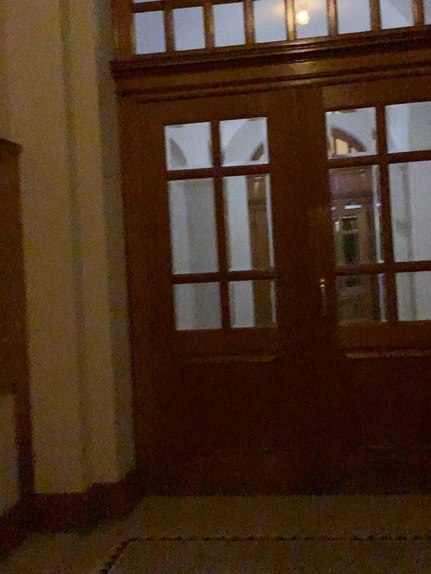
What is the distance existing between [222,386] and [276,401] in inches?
14.1

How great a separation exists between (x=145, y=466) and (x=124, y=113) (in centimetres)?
232

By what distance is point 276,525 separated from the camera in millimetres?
3599

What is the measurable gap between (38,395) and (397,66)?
297 cm

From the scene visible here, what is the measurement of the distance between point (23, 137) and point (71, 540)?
232cm

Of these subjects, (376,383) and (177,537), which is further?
(376,383)

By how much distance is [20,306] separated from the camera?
3.73m

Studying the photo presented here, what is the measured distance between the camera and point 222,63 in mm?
4039

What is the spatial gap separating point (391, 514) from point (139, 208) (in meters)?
2.42

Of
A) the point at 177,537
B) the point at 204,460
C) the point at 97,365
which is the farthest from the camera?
the point at 204,460

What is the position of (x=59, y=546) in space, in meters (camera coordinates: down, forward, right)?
(1.40, 3.53, -0.84)

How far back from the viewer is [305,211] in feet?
13.2

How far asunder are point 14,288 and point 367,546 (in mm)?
2372

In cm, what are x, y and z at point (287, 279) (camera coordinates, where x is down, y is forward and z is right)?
(-5, 404, 47)

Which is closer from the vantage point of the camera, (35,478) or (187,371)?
(35,478)

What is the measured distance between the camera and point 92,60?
3965 mm

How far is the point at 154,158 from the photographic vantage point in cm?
417

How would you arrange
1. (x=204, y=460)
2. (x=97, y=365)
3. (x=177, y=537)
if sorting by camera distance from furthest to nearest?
(x=204, y=460)
(x=97, y=365)
(x=177, y=537)

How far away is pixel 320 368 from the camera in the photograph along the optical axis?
4038 millimetres

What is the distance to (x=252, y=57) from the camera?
4.01 metres

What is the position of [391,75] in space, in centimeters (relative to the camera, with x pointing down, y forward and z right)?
(-134, 390, 112)

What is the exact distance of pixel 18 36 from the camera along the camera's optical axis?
3.74m

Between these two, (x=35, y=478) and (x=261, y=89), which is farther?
(x=261, y=89)
